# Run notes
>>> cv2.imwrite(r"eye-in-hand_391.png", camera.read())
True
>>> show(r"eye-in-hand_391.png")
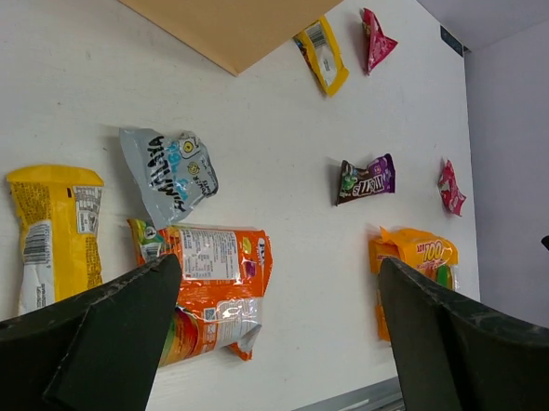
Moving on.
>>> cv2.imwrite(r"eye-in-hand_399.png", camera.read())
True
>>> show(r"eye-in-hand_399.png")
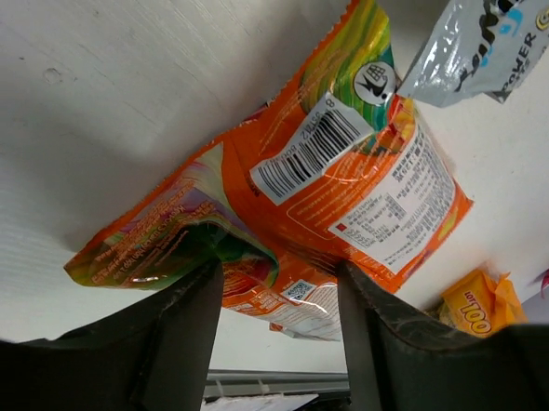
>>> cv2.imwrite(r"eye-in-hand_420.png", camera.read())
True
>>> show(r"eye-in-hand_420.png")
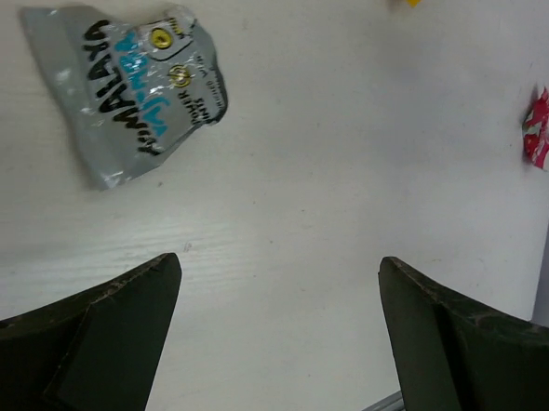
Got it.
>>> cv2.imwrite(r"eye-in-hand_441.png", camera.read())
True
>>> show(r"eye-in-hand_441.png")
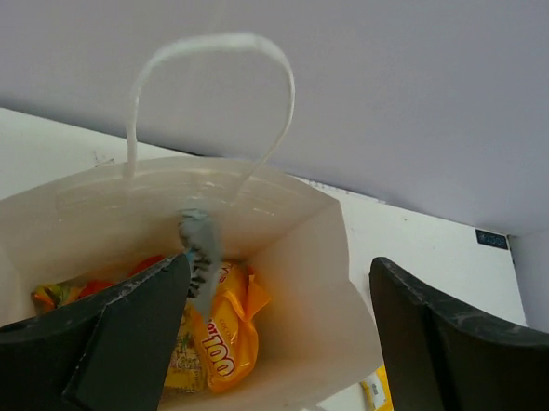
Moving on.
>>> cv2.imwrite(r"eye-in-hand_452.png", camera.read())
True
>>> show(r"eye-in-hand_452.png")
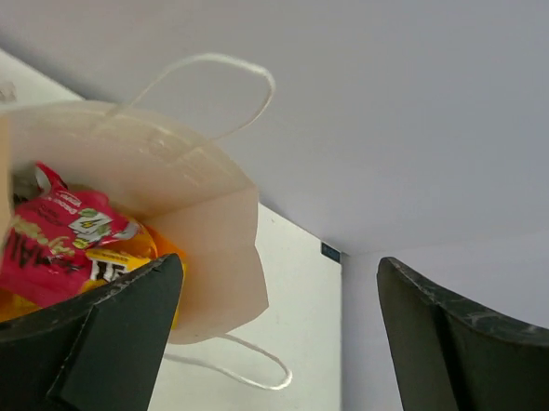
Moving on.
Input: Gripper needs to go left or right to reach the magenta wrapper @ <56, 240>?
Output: left
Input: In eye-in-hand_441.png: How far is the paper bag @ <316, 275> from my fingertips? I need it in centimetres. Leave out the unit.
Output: 13.0
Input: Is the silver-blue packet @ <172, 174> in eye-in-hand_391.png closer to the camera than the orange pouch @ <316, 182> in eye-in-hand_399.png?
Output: no
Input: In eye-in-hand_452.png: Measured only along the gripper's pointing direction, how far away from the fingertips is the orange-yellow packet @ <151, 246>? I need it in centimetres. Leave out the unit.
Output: 10.7
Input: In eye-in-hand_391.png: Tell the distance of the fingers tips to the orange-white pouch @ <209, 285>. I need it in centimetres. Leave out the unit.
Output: 19.1
